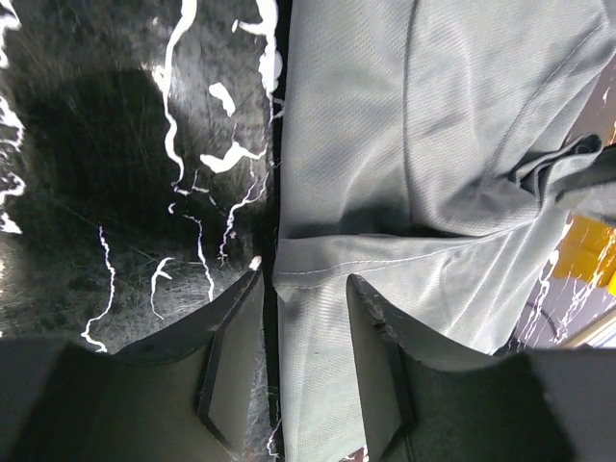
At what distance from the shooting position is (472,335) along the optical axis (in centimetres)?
27.9

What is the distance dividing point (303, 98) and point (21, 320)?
4.67 inches

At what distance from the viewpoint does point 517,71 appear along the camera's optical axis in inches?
7.44

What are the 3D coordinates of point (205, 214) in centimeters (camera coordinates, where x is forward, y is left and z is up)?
(13.8, 3.8, 0.8)

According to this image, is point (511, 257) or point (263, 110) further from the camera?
point (511, 257)

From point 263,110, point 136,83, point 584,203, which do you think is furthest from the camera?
point 584,203

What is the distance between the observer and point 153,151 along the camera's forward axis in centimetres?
11.9

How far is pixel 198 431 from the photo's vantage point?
7.1 centimetres

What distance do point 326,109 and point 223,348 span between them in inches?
3.65

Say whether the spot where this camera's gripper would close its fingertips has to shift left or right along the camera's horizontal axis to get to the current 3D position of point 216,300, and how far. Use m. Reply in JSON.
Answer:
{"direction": "left", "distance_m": 0.026}

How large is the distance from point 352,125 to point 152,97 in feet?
0.239

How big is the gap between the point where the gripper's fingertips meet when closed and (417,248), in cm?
6.7

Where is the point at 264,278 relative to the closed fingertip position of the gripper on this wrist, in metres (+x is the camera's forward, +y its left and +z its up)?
(0.018, 0.018, 0.000)

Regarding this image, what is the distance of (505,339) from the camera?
33.0 centimetres

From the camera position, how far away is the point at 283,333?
0.580 feet

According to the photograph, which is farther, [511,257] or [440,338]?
[511,257]

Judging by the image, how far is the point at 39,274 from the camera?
0.381 ft

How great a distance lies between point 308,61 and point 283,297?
0.310ft

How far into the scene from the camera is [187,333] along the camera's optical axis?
85 millimetres

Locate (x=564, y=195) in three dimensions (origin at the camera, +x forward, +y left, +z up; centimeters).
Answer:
(24.0, -16.5, 2.5)

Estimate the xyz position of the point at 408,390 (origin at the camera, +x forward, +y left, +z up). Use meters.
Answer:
(0.065, -0.017, -0.027)

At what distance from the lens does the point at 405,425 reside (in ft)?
0.218

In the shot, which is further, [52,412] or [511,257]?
[511,257]

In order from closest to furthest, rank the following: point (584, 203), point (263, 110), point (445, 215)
point (263, 110)
point (445, 215)
point (584, 203)

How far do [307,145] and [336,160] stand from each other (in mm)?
15

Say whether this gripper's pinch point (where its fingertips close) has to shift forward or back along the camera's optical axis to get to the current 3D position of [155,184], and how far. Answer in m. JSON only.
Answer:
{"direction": "back", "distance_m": 0.026}
